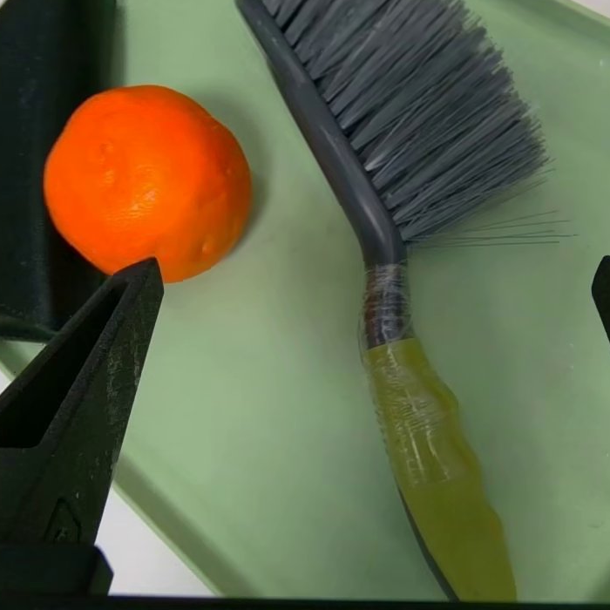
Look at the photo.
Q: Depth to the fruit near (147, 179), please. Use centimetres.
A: roughly 18.7 cm
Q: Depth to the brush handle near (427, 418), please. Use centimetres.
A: roughly 19.1 cm
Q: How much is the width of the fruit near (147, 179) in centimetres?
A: roughly 7.3 cm
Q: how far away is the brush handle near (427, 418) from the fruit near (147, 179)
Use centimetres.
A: roughly 12.3 cm
